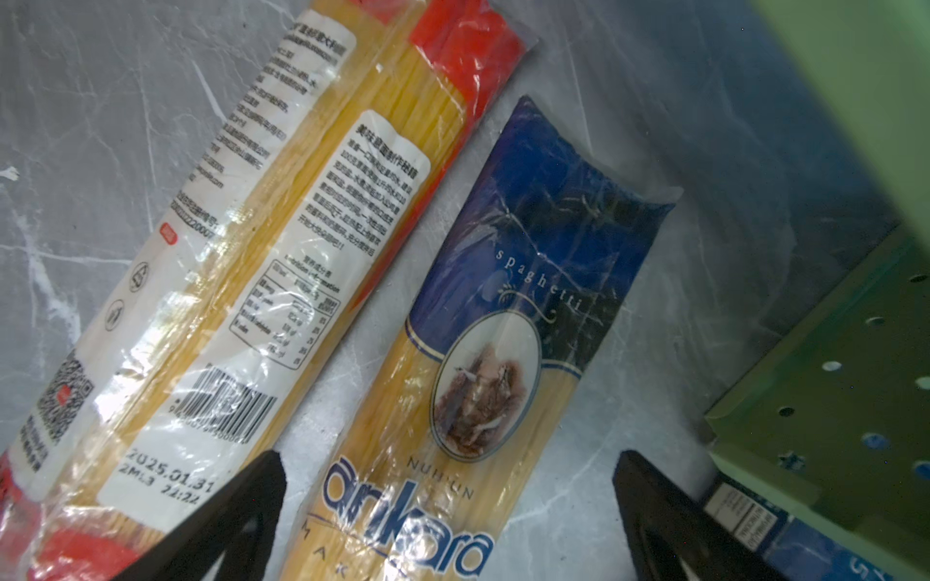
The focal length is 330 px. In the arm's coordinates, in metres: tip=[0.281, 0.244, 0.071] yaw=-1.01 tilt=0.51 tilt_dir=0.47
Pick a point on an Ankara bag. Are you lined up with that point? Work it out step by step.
Ankara bag: pixel (453, 327)
Spot straight below the gripper: (446, 427)
Gap right in the image ≈ 0.002 m
Gap up in the image ≈ 0.035 m
Image right, in the arm's axes = (cos(yaw), sin(yaw)) = (cos(-1.01), sin(-1.01)) = (0.532, -0.847)
Image up, in the arm's axes = (-sin(yaw), cos(yaw)) = (0.847, 0.532)
Move = gap right * image right + gap up * image up = 0.002 * (0.532, -0.847) + 0.035 * (0.847, 0.532) = (0.031, 0.017) m
New position = tip + move = (0.281, 0.244) + (0.031, 0.017) = (0.312, 0.261) m
Distance to move = sqrt(0.031^2 + 0.017^2) = 0.035 m
Lined up (within 0.02 m)? 0.035 >= 0.02, so no
